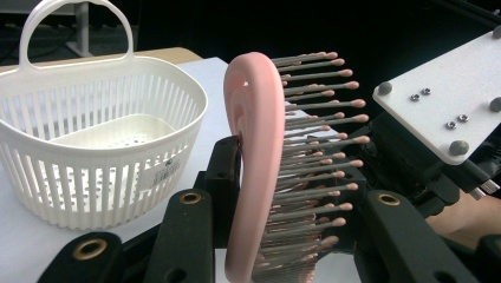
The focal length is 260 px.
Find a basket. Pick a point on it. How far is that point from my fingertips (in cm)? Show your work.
Where the fingertips would meet: pixel (272, 158), depth ≈ 11.4 cm
Basket: pixel (89, 177), depth ≈ 16.9 cm
Ahead = object depth − fingertip depth = 16.9 − 11.4 = 5.5 cm
Right of the fingertips ≈ -11.6 cm
Down from the fingertips ≈ 1.6 cm
Total distance = √(ahead² + right² + down²) = √(5.5² + (-11.6)² + 1.6²) = 12.9 cm
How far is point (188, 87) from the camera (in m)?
0.270
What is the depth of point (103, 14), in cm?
194.0
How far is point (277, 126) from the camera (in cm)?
6.4
